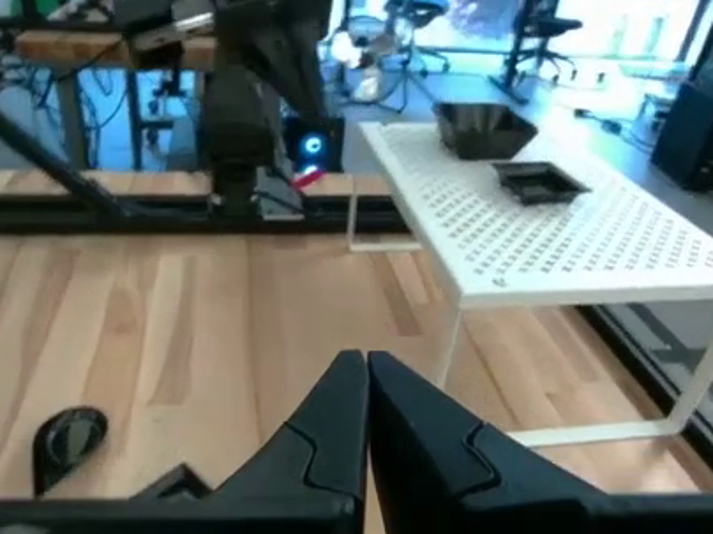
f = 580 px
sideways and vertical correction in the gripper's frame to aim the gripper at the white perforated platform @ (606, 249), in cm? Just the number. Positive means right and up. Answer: 19.3, -6.7
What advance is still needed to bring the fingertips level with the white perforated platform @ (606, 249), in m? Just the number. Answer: 0.300
